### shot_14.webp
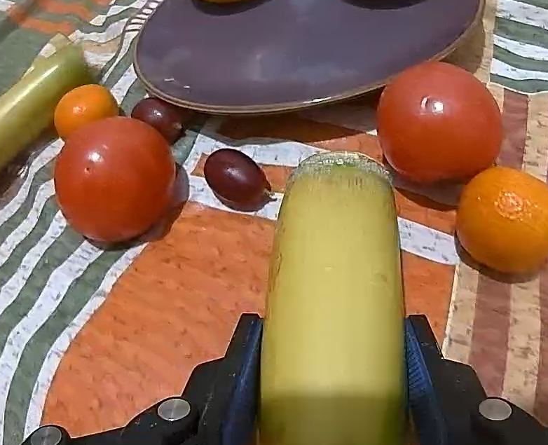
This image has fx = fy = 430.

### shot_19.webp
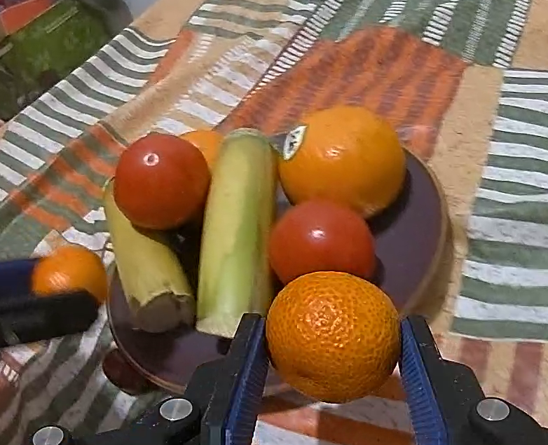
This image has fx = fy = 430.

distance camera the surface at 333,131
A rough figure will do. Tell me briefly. It's about 21 cm away.
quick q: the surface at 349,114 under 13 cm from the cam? No
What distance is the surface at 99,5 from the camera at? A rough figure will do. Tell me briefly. Depth: 143 cm.
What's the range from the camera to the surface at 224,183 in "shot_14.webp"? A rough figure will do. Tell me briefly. Estimated at 16 cm.
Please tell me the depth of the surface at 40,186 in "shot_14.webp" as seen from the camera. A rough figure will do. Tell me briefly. It's about 20 cm away.
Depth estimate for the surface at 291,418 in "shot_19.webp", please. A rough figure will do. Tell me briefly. I'd estimate 17 cm.
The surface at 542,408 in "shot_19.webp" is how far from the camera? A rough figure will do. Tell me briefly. It's about 14 cm away.
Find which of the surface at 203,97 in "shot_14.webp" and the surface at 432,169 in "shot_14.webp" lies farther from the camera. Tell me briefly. The surface at 203,97 in "shot_14.webp" is deeper.
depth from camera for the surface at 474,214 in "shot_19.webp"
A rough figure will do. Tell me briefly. Approximately 20 cm.
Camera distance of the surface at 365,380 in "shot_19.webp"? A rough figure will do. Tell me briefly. Maybe 10 cm.
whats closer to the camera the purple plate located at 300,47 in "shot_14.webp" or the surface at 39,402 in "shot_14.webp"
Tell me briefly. The surface at 39,402 in "shot_14.webp" sits closer.
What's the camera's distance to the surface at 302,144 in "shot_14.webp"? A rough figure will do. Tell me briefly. Roughly 18 cm.
